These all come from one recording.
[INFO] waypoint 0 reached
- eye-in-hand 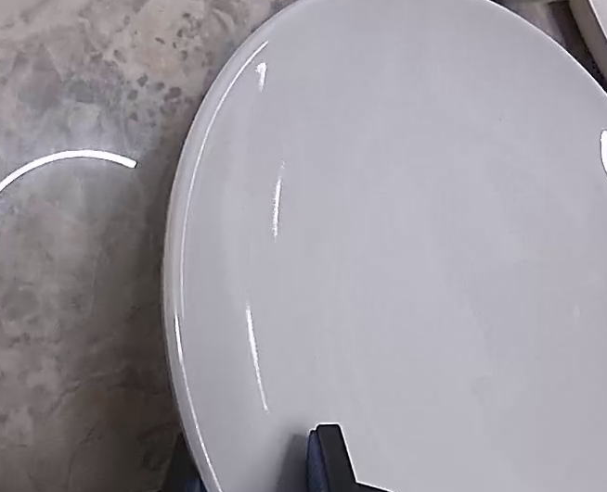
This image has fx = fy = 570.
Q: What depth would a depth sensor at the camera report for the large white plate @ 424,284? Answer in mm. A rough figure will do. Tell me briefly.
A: Looks like 169mm.
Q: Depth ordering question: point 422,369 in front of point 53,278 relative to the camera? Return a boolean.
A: False
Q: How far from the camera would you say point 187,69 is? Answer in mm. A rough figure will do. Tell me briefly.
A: Depth: 161mm.
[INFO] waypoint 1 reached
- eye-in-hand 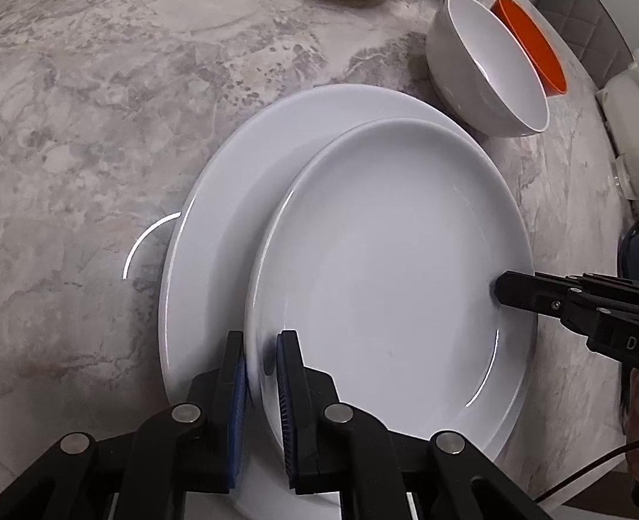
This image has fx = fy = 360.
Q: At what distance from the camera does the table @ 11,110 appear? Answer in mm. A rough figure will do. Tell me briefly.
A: I'd estimate 104mm.
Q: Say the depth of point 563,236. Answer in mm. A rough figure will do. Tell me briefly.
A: About 296mm from the camera.
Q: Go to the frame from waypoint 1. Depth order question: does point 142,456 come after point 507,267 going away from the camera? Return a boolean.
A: False
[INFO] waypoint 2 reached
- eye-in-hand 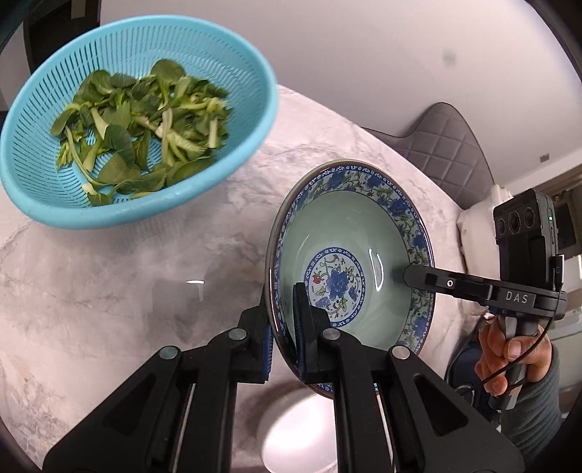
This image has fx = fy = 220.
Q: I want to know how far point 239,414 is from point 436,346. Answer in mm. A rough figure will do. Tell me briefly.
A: Best guess: 380mm.
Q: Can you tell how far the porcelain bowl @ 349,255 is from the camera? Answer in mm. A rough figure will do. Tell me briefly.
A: That's 165mm.
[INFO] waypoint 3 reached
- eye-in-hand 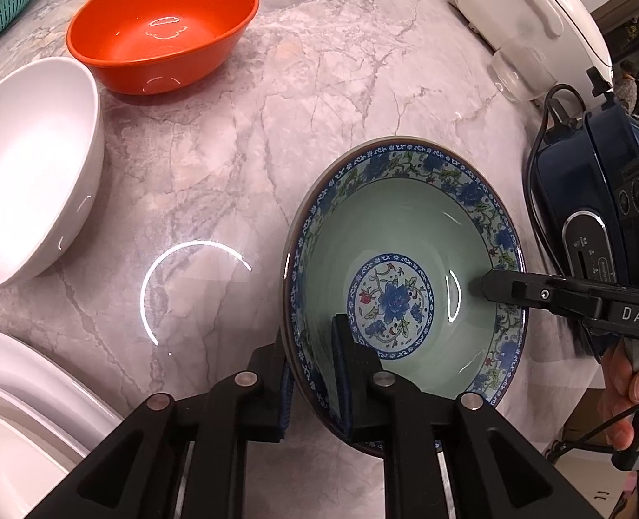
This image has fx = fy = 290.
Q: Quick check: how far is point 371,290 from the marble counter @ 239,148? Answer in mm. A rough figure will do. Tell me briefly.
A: Around 103mm.
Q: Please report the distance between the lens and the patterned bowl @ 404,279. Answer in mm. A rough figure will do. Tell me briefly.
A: The patterned bowl @ 404,279 sits about 157mm away.
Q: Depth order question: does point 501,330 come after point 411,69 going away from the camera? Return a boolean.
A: False
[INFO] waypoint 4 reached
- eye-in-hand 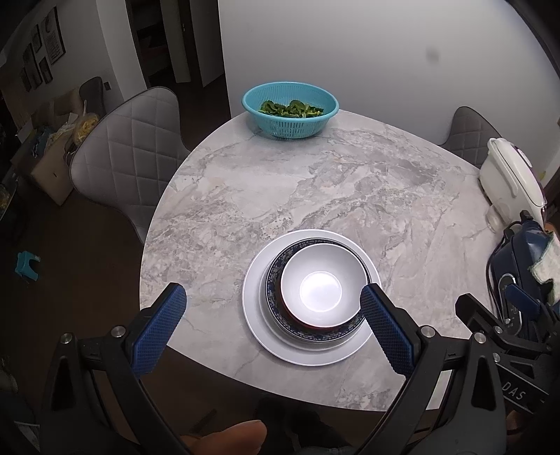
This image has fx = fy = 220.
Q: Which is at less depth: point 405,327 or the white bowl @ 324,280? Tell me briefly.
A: Point 405,327 sits closer.
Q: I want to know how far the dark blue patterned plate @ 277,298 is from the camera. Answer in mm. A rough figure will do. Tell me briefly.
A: About 258mm from the camera.
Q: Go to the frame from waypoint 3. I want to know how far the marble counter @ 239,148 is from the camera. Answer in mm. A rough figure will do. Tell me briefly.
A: Roughly 144mm from the viewpoint.
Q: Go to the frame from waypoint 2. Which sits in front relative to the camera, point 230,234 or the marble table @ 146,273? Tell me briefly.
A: I'd say the marble table @ 146,273.
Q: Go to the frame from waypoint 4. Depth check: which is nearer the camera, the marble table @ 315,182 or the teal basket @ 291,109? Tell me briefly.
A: The marble table is nearer.
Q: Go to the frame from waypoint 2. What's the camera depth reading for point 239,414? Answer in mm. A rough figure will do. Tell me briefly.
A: Point 239,414 sits about 163mm away.
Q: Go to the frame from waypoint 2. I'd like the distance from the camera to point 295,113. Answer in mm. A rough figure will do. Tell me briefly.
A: About 298mm.
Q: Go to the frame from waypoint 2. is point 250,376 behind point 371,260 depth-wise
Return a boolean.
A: False
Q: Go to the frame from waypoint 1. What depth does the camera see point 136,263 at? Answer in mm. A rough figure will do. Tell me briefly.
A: Its depth is about 126mm.
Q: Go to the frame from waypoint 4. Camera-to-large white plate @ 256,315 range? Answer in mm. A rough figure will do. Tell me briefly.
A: About 299mm.
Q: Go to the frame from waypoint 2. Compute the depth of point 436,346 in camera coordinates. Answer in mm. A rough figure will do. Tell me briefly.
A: Its depth is about 327mm.
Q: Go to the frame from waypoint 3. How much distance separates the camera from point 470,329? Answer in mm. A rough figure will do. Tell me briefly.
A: Its depth is about 155mm.
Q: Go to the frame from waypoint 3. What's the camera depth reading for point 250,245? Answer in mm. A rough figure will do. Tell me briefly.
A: 138mm or so.
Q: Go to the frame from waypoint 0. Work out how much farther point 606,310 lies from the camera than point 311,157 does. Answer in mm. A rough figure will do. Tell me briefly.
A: Around 49mm deeper.
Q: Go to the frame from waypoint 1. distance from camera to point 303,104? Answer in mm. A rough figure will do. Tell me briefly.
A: Somewhere near 140mm.
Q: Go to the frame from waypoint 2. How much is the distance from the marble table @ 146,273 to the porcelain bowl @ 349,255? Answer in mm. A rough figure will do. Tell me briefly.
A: I'd say 169mm.
